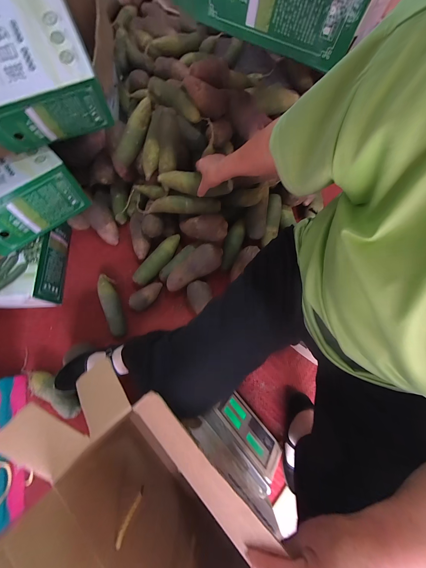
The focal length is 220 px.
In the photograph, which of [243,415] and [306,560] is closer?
[306,560]

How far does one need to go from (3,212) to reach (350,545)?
31.51 inches

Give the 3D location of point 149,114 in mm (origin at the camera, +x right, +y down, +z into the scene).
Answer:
(-190, -508, 652)

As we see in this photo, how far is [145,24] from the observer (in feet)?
2.842

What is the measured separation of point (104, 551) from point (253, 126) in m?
0.988

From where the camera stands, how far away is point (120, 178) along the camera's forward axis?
0.724 m

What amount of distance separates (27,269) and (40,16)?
561mm

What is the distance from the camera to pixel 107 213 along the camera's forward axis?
69.7cm

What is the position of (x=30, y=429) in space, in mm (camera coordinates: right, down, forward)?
(-229, 181, 281)

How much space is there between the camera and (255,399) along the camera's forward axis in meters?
0.661

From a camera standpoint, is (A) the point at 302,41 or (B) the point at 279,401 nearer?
(A) the point at 302,41

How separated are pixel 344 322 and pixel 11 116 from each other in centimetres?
73.1

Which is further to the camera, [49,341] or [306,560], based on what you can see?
[49,341]

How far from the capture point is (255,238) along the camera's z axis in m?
0.708

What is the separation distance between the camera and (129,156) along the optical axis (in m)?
0.631

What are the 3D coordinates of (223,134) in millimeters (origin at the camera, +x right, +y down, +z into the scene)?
(33, -455, 664)

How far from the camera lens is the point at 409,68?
0.137 meters

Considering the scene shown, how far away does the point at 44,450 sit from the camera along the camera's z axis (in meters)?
0.283

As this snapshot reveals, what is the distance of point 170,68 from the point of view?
0.820 meters

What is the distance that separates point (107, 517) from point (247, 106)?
0.983m

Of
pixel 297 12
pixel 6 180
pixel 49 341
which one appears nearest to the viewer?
pixel 297 12

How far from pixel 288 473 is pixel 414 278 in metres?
0.650

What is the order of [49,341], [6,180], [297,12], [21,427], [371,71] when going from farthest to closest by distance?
[49,341], [6,180], [297,12], [21,427], [371,71]
